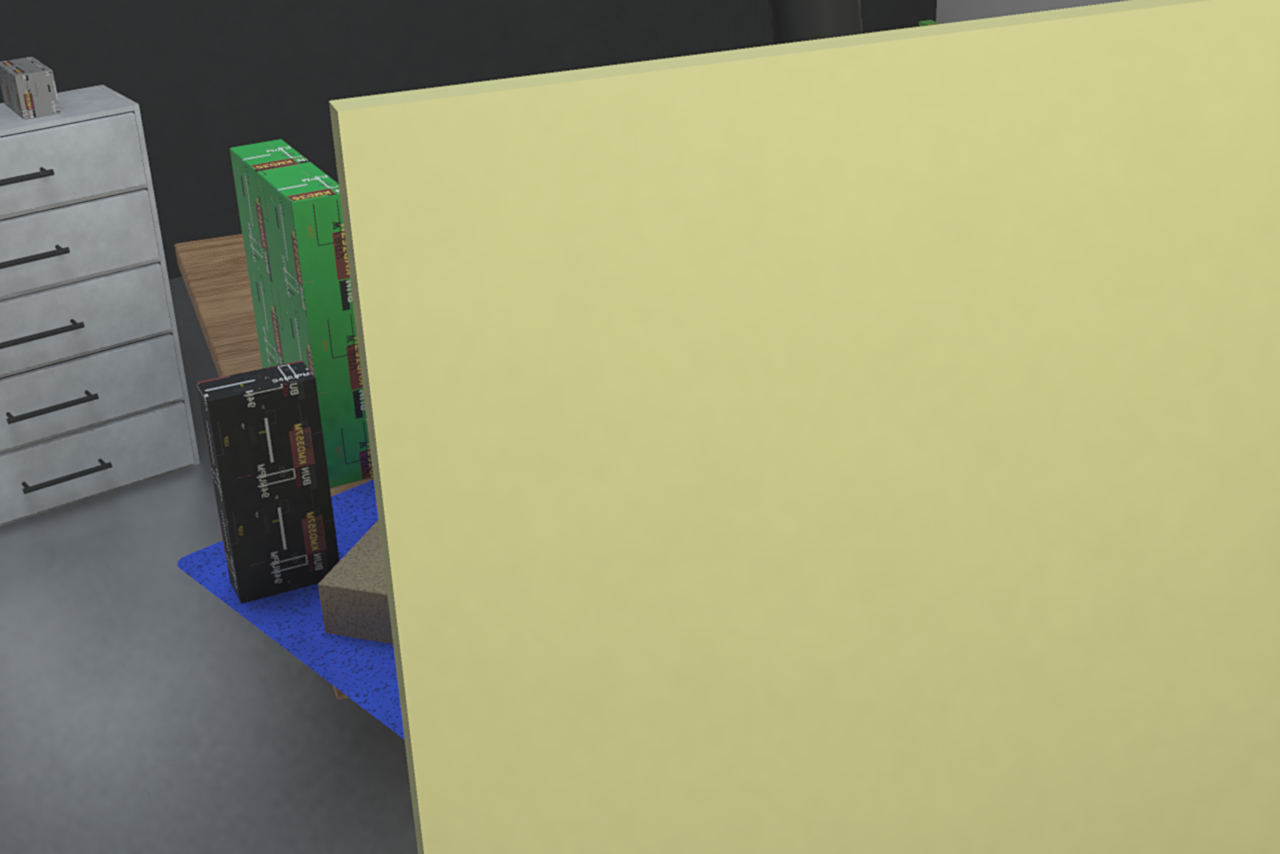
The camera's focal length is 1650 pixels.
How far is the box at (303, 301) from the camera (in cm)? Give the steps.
Real size ≈ 33.9 cm
Opposite edges: (280, 139), (331, 487)
Size in the image = √((331 − 280)² + (487 − 139)²) = 352 px
Depth = focal length × real size / size in the image = 1650 × 33.9 / 352 = 158.9 cm
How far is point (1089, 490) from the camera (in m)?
0.98
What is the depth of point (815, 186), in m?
0.83
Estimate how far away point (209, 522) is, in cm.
295.2
